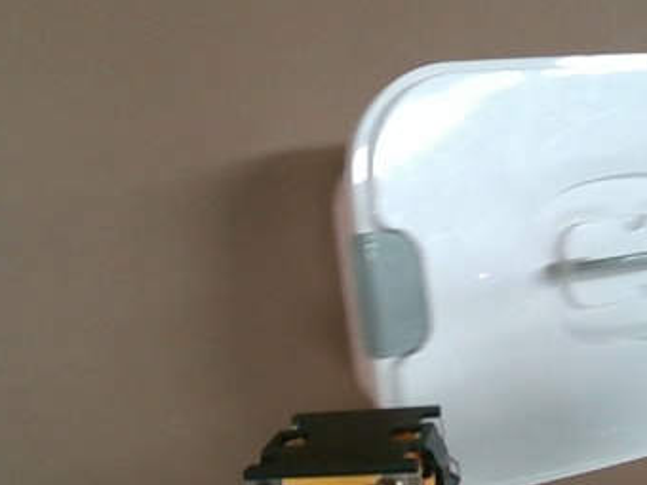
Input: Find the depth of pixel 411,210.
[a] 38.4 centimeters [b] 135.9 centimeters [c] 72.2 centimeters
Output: [a] 38.4 centimeters
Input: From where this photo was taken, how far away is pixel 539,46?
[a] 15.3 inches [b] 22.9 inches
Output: [b] 22.9 inches
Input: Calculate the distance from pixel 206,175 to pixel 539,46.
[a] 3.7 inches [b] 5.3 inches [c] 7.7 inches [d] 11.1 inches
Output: [d] 11.1 inches
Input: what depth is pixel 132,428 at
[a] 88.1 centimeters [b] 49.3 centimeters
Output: [b] 49.3 centimeters
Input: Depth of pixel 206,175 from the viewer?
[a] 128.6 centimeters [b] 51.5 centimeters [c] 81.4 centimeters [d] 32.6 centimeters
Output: [b] 51.5 centimeters
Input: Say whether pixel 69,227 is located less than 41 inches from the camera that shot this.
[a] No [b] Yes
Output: [b] Yes
